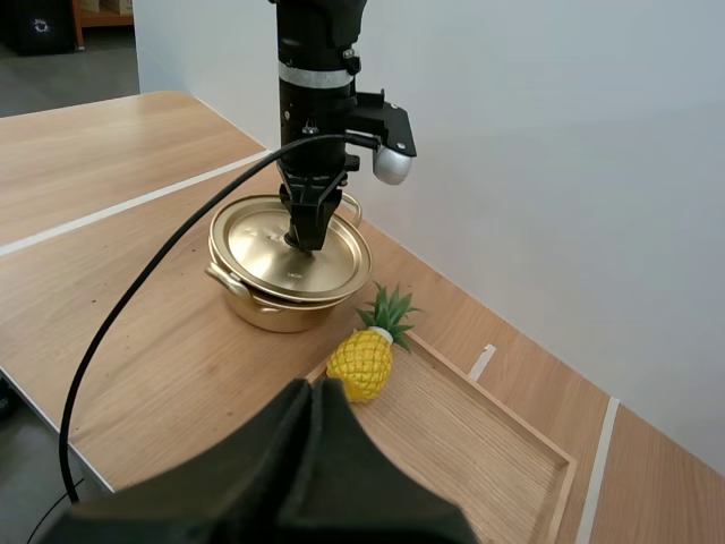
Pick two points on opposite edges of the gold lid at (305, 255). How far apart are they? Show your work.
Actual span ≈ 16.9 cm
Opposite edges: (210, 225), (368, 275)
Span in the image = √((368 - 210)² + (275 - 225)²) = 166 px
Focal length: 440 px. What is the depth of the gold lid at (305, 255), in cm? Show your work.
Distance = focal length × actual span / span in the image = 440 × 16.9 / 166 = 44.8 cm
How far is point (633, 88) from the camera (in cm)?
40.1
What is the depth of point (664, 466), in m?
0.507
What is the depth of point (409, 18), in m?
0.486
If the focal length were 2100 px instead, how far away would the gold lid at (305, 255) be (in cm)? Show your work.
Distance = focal length × actual span / span in the image = 2100 × 16.9 / 166 = 213.8 cm
